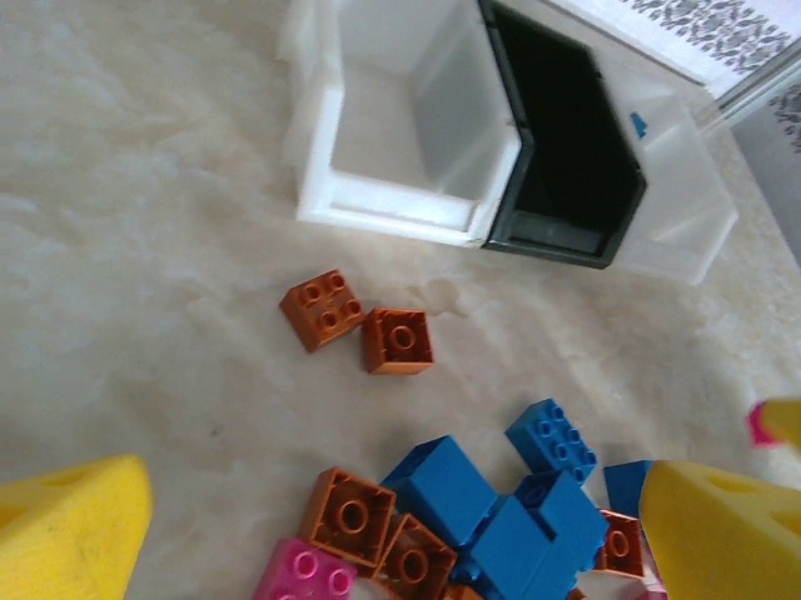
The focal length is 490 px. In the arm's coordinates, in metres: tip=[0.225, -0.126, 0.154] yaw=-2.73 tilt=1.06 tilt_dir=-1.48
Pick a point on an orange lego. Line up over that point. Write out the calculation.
Orange lego: at (321, 306)
Where the gripper would land: (223, 533)
Error right in the picture ≈ 0.025 m
Error up in the picture ≈ 0.105 m
Picture right, in the arm's axes = (cos(yaw), sin(yaw)) = (cos(-2.73), sin(-2.73)) = (-0.916, -0.400)
Picture up, in the arm's axes = (-sin(yaw), cos(yaw)) = (0.400, -0.916)
Move = error right × picture right + error up × picture up = 0.025 × (-0.916, -0.400) + 0.105 × (0.400, -0.916) = (0.019, -0.106) m
Target = tip + move = (0.225, -0.126) + (0.019, -0.106) = (0.244, -0.232) m
Distance to move = √(0.019² + (-0.106)²) = 0.108 m
Already lined up (within 0.02 m)? 0.108 ≥ 0.02, so no
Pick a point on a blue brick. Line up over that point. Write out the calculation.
Blue brick: at (438, 484)
Where the gripper would land: (223, 533)
Error right in the picture ≈ 0.085 m
Error up in the picture ≈ 0.023 m
Picture right, in the arm's axes = (cos(yaw), sin(yaw)) = (cos(-2.73), sin(-2.73)) = (-0.916, -0.400)
Picture up, in the arm's axes = (-sin(yaw), cos(yaw)) = (0.400, -0.916)
Move = error right × picture right + error up × picture up = 0.085 × (-0.916, -0.400) + 0.023 × (0.400, -0.916) = (-0.069, -0.055) m
Target = tip + move = (0.225, -0.126) + (-0.069, -0.055) = (0.156, -0.181) m
Distance to move = √((-0.069)² + (-0.055)²) = 0.088 m
Already lined up (within 0.02 m)? 0.088 ≥ 0.02, so no
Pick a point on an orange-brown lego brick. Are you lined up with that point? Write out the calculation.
Orange-brown lego brick: at (348, 509)
Where the gripper would land: (223, 533)
Error right in the picture ≈ 0.047 m
Error up in the picture ≈ 0.011 m
Picture right, in the arm's axes = (cos(yaw), sin(yaw)) = (cos(-2.73), sin(-2.73)) = (-0.916, -0.400)
Picture up, in the arm's axes = (-sin(yaw), cos(yaw)) = (0.400, -0.916)
Move = error right × picture right + error up × picture up = 0.047 × (-0.916, -0.400) + 0.011 × (0.400, -0.916) = (-0.039, -0.029) m
Target = tip + move = (0.225, -0.126) + (-0.039, -0.029) = (0.186, -0.155) m
Distance to move = √((-0.039)² + (-0.029)²) = 0.049 m
Lined up (within 0.02 m)? 0.049 ≥ 0.02, so no
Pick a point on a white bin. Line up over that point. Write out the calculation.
White bin: at (402, 144)
Where the gripper would land: (223, 533)
Error right in the picture ≈ 0.079 m
Error up in the picture ≈ 0.260 m
Picture right, in the arm's axes = (cos(yaw), sin(yaw)) = (cos(-2.73), sin(-2.73)) = (-0.916, -0.400)
Picture up, in the arm's axes = (-sin(yaw), cos(yaw)) = (0.400, -0.916)
Move = error right × picture right + error up × picture up = 0.079 × (-0.916, -0.400) + 0.260 × (0.400, -0.916) = (0.032, -0.270) m
Target = tip + move = (0.225, -0.126) + (0.032, -0.270) = (0.257, -0.396) m
Distance to move = √(0.032² + (-0.270)²) = 0.272 m
Already lined up (within 0.02 m)? 0.272 ≥ 0.02, so no
